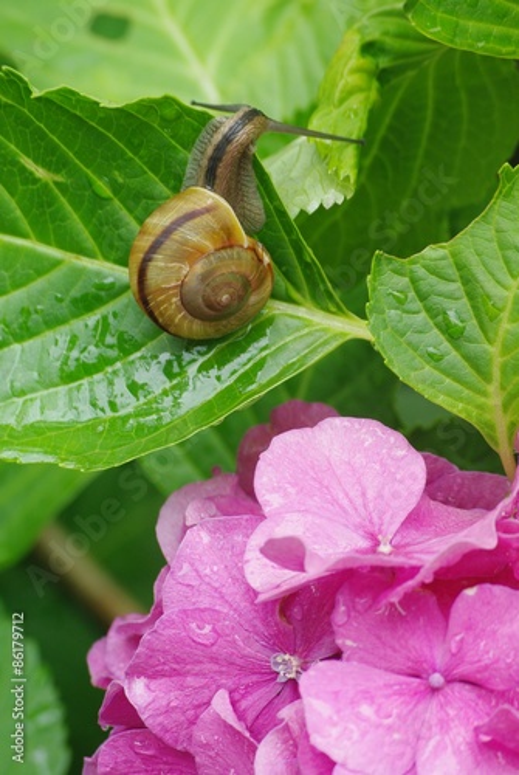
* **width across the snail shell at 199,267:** 2 cm.
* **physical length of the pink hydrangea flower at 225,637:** 4 cm.
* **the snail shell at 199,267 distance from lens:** 30 cm.
